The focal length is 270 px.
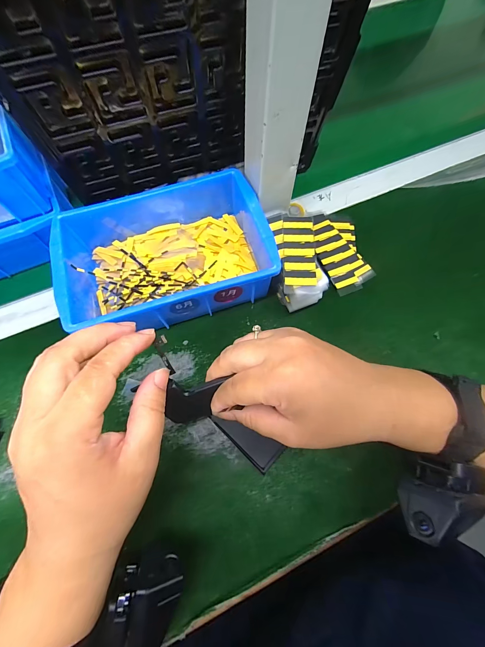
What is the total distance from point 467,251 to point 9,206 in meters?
0.494

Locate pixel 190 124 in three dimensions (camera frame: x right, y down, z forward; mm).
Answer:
(-51, -194, 267)

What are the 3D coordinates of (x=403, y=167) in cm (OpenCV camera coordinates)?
(22.7, -22.0, 38.4)

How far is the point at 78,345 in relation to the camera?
0.146m

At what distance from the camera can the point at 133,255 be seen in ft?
0.977

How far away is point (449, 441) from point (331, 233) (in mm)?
246

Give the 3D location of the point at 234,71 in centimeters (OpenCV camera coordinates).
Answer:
(-0.7, -21.4, 23.1)

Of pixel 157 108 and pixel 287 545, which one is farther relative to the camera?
pixel 157 108

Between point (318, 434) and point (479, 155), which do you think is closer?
point (318, 434)

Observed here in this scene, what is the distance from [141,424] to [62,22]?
0.828 feet

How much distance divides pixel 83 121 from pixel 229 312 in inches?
8.28

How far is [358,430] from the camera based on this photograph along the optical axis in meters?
0.155

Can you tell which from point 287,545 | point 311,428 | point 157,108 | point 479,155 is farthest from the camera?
point 479,155

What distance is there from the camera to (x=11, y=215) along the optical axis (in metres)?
0.268

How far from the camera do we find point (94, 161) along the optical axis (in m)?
0.271

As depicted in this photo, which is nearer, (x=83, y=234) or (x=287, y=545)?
(x=287, y=545)

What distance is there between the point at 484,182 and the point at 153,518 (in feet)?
1.798

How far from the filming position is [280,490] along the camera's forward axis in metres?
0.232

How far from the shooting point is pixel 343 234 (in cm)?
33.0

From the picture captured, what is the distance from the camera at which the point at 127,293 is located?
0.911ft

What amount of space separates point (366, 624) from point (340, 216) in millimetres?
371

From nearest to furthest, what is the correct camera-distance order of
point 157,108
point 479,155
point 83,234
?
point 157,108, point 83,234, point 479,155

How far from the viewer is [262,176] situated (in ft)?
0.833
